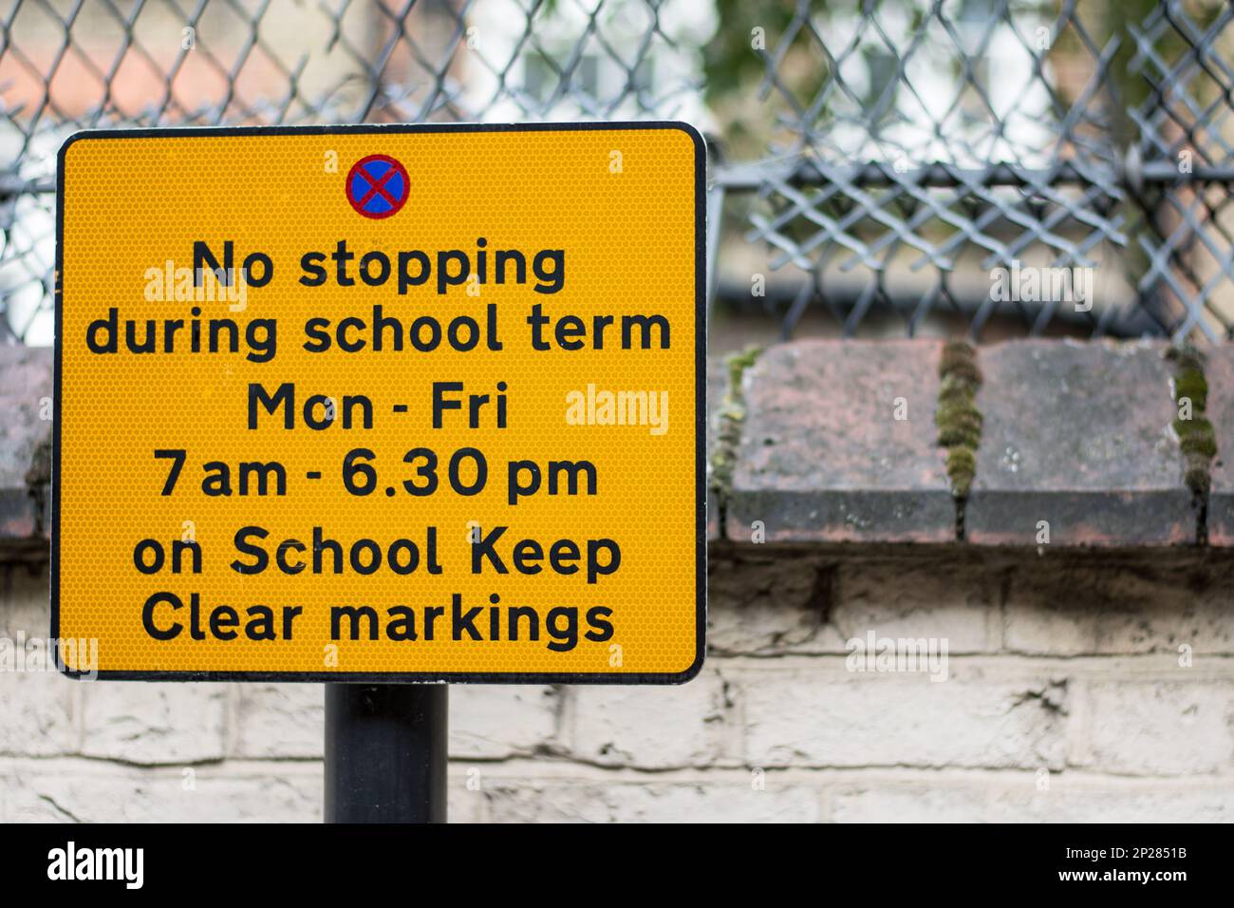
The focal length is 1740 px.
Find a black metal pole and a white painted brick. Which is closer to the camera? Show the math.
Black metal pole: pixel (385, 752), depth ≈ 92.3 cm
White painted brick: pixel (648, 801), depth ≈ 122.5 cm
Compare the depths: 92.3 < 122.5
Closer: black metal pole
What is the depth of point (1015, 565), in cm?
119.7
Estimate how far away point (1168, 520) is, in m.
1.112
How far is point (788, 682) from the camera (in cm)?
122.1
